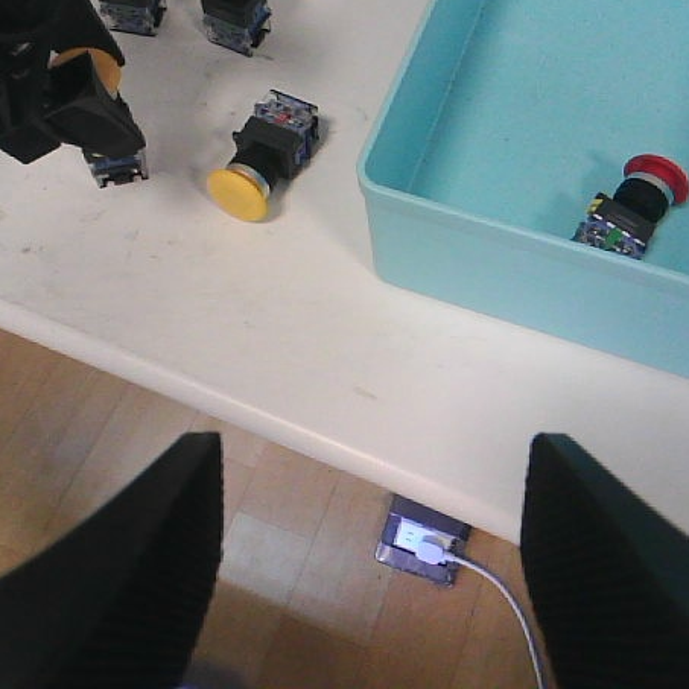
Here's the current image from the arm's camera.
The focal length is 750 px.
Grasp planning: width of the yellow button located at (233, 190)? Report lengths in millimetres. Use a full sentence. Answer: The yellow button located at (233, 190) is approximately 36 millimeters in width.
